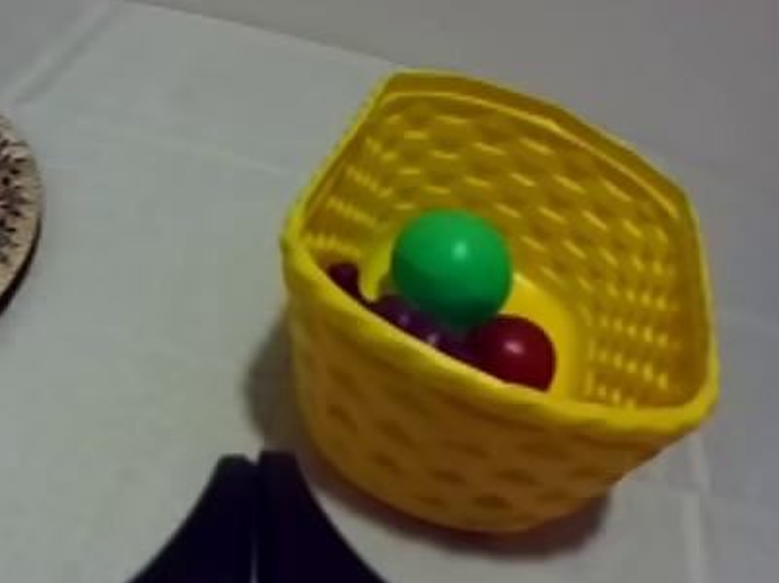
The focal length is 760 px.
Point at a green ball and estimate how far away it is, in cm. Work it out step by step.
Pixel: (451, 263)
Edge pixels: (401, 235), (507, 297)
Size in the image = √((507 - 401)² + (297 - 235)²) = 123 px
Real size ≈ 6.2 cm
Depth = focal length · real size / size in the image = 760 · 6.2 / 123 = 38.3 cm
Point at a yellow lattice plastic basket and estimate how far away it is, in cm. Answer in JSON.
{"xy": [484, 453], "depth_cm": 25.6}
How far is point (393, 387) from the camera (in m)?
0.25
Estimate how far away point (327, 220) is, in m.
0.33
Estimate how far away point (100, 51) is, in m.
0.54
